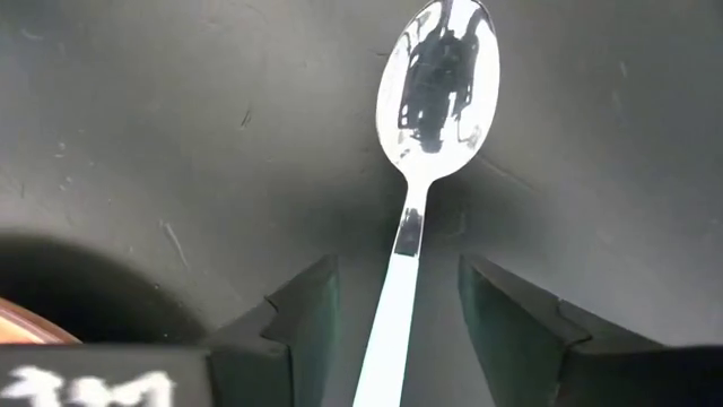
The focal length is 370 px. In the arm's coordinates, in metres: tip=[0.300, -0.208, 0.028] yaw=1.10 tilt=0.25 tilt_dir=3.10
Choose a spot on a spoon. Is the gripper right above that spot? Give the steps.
Spoon: pixel (441, 78)
Where the gripper would land: (399, 245)
Offset right in the picture ≈ 0.013 m
Offset up in the picture ≈ 0.057 m
Picture right, in the arm's axes = (cos(yaw), sin(yaw)) = (cos(1.10), sin(1.10)) = (0.454, 0.891)
Picture up, in the arm's axes = (-sin(yaw), cos(yaw)) = (-0.891, 0.454)
Move = offset right × picture right + offset up × picture up = 0.013 × (0.454, 0.891) + 0.057 × (-0.891, 0.454) = (-0.045, 0.037) m
Goal = tip + move = (0.300, -0.208) + (-0.045, 0.037) = (0.255, -0.171) m
Distance to move = √((-0.045)² + 0.037²) = 0.058 m
Lined up (within 0.02 m)? 0.058 ≥ 0.02, so no
